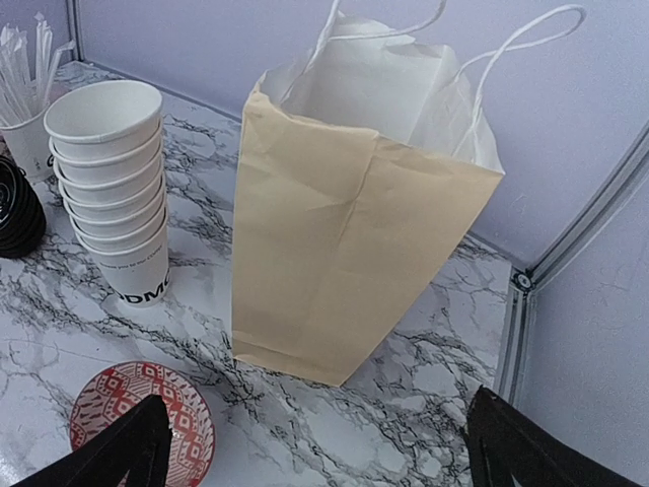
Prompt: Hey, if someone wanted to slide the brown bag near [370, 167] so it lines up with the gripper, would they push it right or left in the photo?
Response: Left.

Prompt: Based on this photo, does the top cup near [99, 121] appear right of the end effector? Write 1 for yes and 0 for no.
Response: 0

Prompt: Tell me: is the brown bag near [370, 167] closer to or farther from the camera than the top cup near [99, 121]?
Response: Closer.

